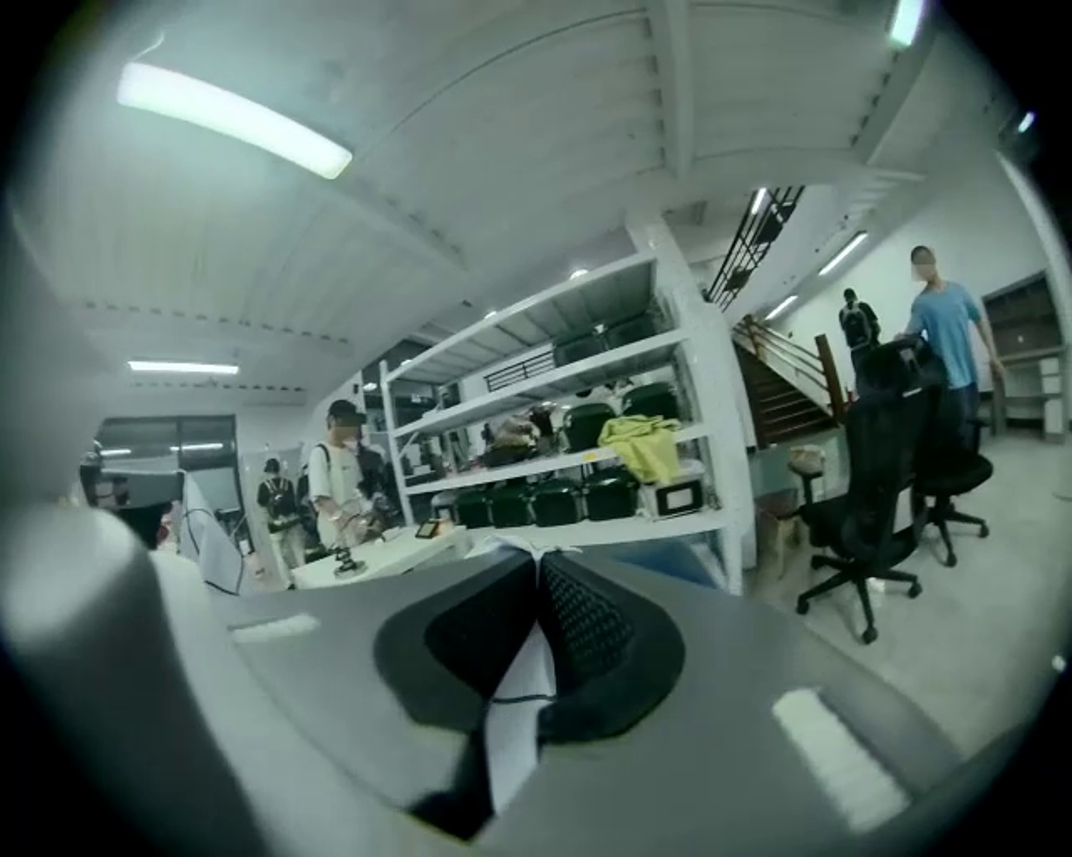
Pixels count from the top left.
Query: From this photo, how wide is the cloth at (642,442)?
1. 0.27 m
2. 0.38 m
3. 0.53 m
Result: 1
